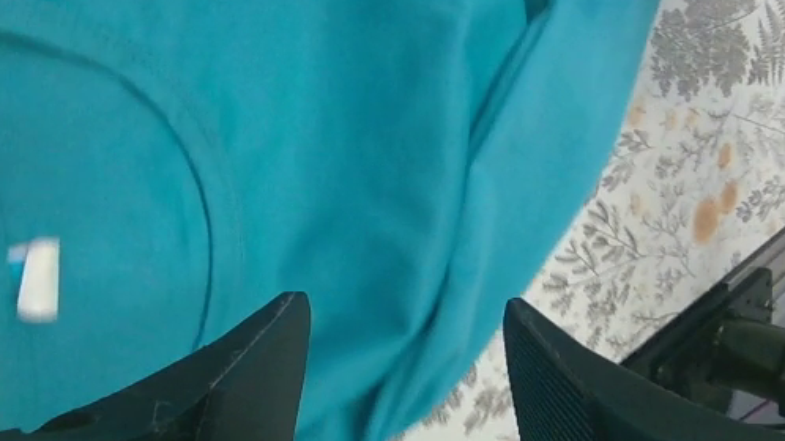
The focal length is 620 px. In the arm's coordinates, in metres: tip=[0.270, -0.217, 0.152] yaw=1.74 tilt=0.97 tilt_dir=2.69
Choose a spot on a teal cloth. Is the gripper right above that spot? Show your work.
Teal cloth: at (252, 74)
Going straight down, the gripper lands at: (204, 245)
Error right in the picture ≈ 0.019 m
Error up in the picture ≈ 0.066 m
Picture right, in the arm's axes = (cos(yaw), sin(yaw)) = (cos(1.74), sin(1.74)) = (-0.168, 0.986)
Picture up, in the arm's axes = (-sin(yaw), cos(yaw)) = (-0.986, -0.168)
Move = error right × picture right + error up × picture up = 0.019 × (-0.168, 0.986) + 0.066 × (-0.986, -0.168) = (-0.068, 0.008) m
Target = tip + move = (0.270, -0.217) + (-0.068, 0.008) = (0.202, -0.209) m
Length of the move = √((-0.068)² + 0.008²) = 0.068 m
Lined up (within 0.02 m)? 0.068 ≥ 0.02, so no
